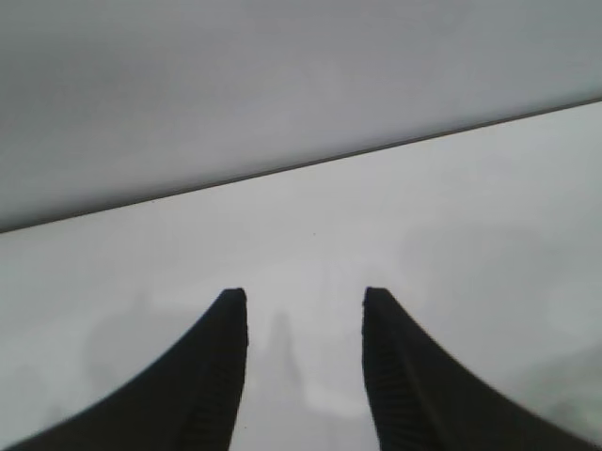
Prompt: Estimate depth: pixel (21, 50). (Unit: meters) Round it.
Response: 0.19

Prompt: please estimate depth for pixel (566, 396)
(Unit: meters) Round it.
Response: 0.29

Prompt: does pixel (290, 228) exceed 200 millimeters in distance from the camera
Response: yes

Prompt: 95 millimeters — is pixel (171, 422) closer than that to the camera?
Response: yes

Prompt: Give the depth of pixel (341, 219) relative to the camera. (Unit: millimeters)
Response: 312

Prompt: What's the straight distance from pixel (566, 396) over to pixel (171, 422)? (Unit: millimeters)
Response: 288

